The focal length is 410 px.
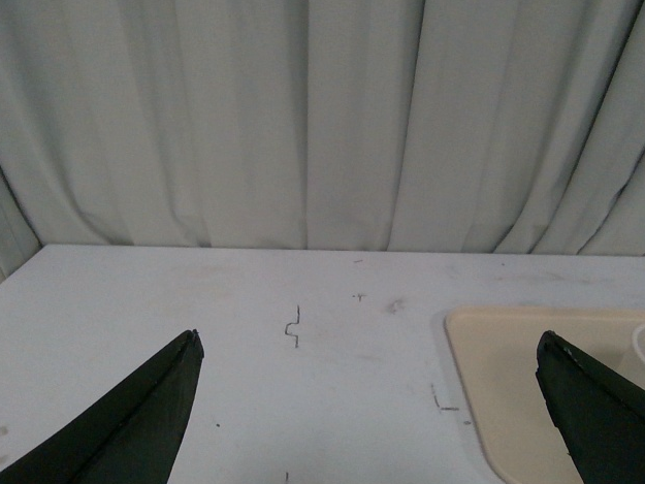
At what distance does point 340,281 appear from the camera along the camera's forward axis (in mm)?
543

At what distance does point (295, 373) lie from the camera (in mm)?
410

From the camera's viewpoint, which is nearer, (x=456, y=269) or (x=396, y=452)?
(x=396, y=452)

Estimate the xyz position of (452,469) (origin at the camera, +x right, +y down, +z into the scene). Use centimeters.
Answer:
(10.4, 18.2, 32.5)

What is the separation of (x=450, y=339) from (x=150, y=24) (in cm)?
46.2

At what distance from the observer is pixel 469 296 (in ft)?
1.711

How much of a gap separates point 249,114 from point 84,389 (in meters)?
0.332

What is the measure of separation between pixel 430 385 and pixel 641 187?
1.312 ft

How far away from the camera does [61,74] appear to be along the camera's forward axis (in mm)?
456

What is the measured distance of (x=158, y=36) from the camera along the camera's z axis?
43.3cm

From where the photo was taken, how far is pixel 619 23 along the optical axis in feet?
1.417

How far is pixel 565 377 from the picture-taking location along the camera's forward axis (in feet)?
0.289

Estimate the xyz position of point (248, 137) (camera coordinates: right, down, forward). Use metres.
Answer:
(-0.088, -0.123, 0.489)

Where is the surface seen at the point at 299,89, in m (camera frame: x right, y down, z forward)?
(-0.025, -0.170, 0.459)

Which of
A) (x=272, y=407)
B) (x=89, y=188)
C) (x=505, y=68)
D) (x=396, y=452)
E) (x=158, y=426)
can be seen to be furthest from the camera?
(x=89, y=188)

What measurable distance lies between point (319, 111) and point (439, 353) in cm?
29.6

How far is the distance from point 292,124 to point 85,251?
36.4cm

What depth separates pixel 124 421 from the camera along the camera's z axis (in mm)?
69

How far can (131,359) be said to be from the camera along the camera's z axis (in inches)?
16.62

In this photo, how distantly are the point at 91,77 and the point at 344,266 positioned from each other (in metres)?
0.375

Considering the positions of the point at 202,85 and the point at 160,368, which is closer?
the point at 160,368

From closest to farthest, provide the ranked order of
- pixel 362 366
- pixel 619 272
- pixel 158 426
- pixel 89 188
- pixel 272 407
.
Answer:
pixel 158 426
pixel 272 407
pixel 362 366
pixel 89 188
pixel 619 272
